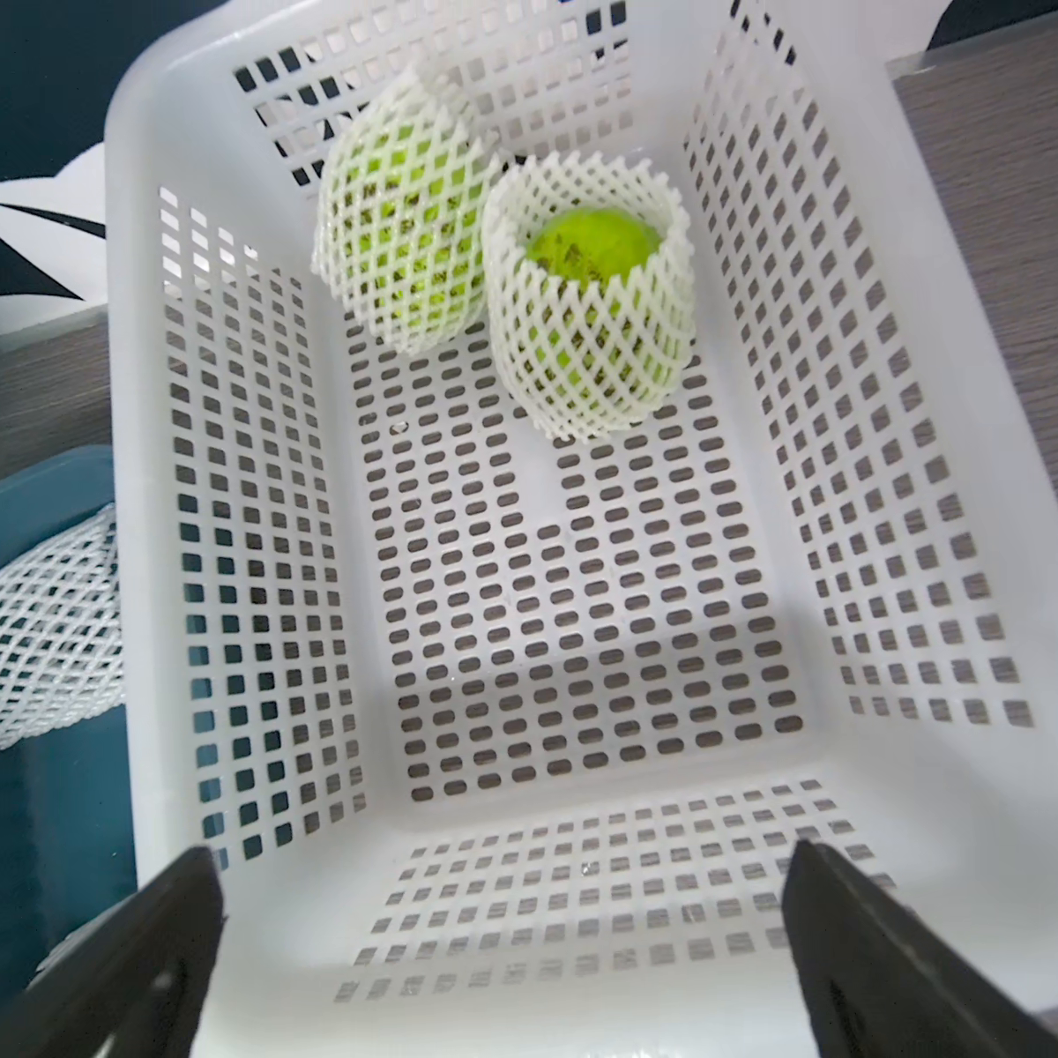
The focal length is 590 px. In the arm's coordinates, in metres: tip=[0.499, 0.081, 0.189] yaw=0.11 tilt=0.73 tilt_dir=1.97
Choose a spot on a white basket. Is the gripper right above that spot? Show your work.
White basket: at (615, 915)
Where the gripper would land: (614, 758)
Offset right in the image ≈ 0.005 m
Offset up in the image ≈ -0.035 m
Image right, in the arm's axes = (cos(yaw), sin(yaw)) = (cos(0.11), sin(0.11)) = (0.994, 0.110)
Image up, in the arm's axes = (-sin(yaw), cos(yaw)) = (-0.110, 0.994)
Move = offset right * image right + offset up * image up = 0.005 * (0.994, 0.110) + (-0.035) * (-0.110, 0.994) = (0.009, -0.034) m
New position = tip + move = (0.499, 0.081) + (0.009, -0.034) = (0.508, 0.047) m
Length of the move = sqrt(0.009^2 + (-0.034)^2) = 0.035 m
Lined up (within 0.02 m)? 0.035 >= 0.02, so no
